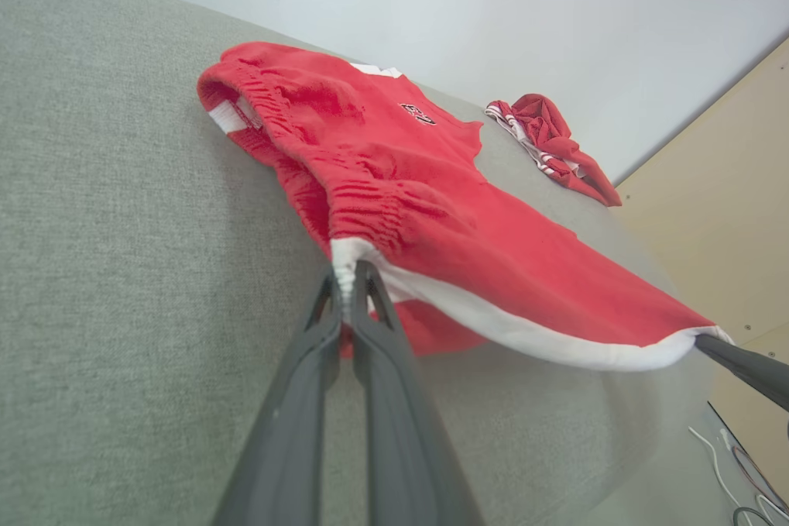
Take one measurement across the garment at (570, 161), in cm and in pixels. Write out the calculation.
Real span ~ 21.4 cm
Endpoints: (514, 103), (614, 206)
Span in pixels = sqrt((614 - 514)**2 + (206 - 103)**2) = 144 px
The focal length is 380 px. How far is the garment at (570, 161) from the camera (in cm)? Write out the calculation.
Distance = focal length * real span / span in pixels = 380 * 21.4 / 144 = 56.5 cm
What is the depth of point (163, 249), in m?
0.16
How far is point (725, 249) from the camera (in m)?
1.09
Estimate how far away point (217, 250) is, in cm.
17.2
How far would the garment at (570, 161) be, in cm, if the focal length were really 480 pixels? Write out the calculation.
Distance = focal length * real span / span in pixels = 480 * 21.4 / 144 = 71.3 cm
